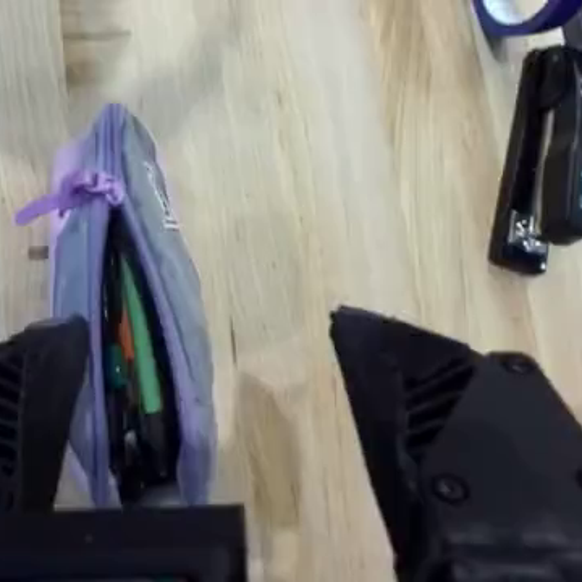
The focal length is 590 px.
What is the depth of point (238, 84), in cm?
41.1
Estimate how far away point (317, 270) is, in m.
0.399
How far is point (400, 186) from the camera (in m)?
0.426
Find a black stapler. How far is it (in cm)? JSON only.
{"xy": [548, 154], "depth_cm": 41.5}
